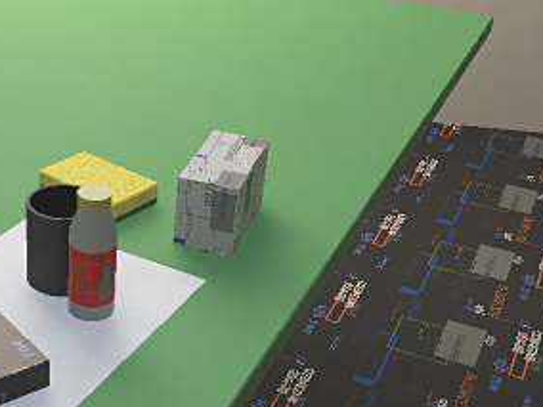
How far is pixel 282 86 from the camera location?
1.468 m

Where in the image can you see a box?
(220, 193)

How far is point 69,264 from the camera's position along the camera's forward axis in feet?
2.934

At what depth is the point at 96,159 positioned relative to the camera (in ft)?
3.764

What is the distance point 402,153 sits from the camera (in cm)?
131.2

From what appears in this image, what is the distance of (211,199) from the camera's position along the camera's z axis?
1.012 metres

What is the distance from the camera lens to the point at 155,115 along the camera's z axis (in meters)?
1.336

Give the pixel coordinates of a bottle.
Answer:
(92,255)

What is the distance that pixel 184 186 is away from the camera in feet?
3.321

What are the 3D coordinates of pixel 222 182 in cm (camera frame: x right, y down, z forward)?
(-4.7, -2.1, 100.9)

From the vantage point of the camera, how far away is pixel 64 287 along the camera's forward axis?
0.932 meters
